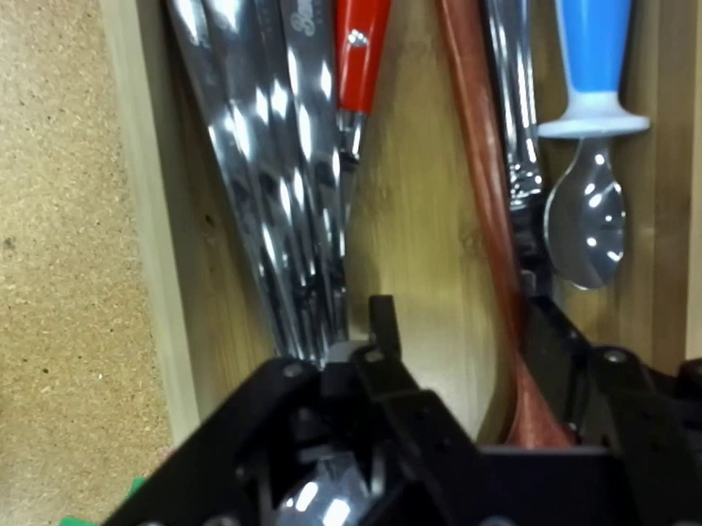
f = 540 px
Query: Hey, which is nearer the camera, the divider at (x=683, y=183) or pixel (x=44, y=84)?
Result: The divider at (x=683, y=183), it seems.
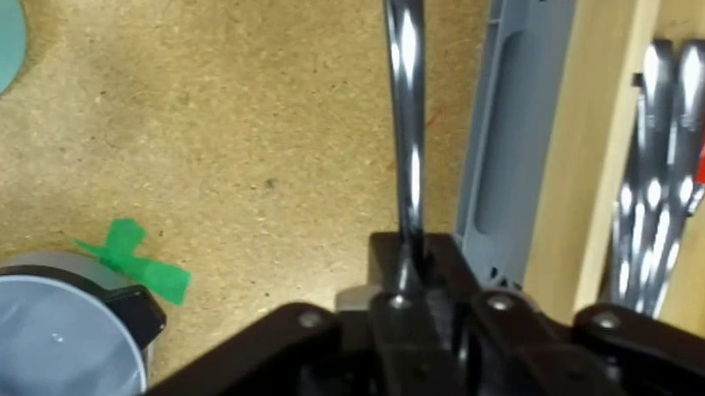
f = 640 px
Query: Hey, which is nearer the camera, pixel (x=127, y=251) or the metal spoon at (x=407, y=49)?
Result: The metal spoon at (x=407, y=49), it seems.
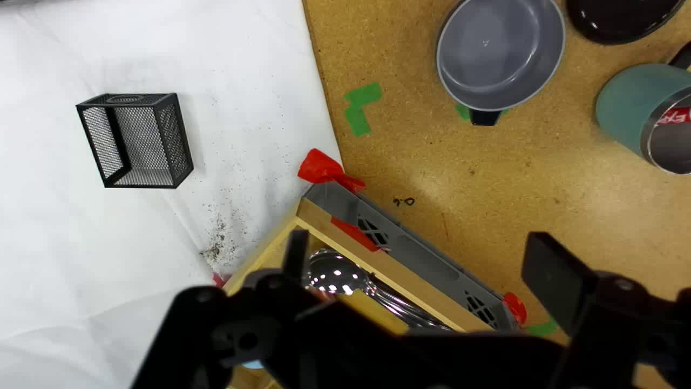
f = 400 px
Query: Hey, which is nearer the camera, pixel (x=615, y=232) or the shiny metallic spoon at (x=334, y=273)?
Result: The shiny metallic spoon at (x=334, y=273), it seems.
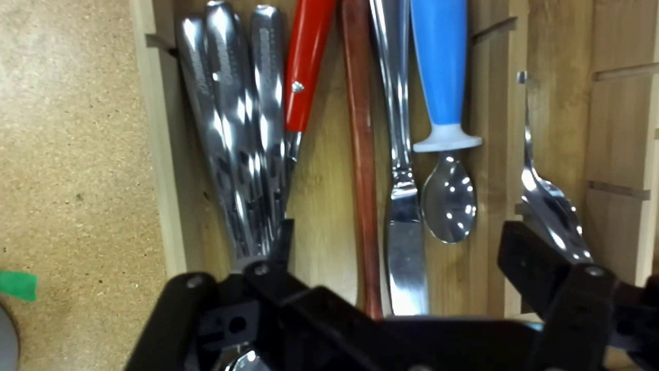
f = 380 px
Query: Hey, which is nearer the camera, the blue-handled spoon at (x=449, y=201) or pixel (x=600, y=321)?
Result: Pixel (x=600, y=321), it seems.
